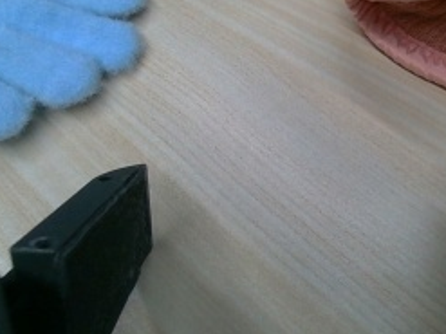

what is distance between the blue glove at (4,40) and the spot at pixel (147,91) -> 5.6 cm.
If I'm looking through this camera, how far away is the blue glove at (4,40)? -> 14.2 cm.
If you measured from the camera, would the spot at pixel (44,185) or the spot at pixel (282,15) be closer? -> The spot at pixel (44,185).
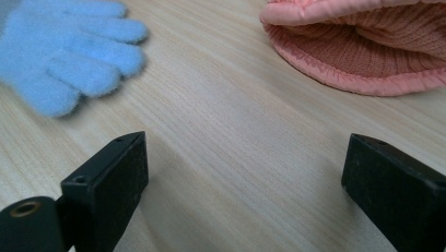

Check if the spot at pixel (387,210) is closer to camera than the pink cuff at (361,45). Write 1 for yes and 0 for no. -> 1
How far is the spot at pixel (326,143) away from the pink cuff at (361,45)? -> 5.1 cm.
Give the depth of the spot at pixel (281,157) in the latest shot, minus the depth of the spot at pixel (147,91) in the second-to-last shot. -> -2.0 cm.
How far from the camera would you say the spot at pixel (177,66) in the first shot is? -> 13.1 cm.
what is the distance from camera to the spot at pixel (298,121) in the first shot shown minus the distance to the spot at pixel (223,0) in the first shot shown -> -2.6 cm.
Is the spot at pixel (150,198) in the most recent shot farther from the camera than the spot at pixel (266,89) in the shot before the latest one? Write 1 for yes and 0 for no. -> 0
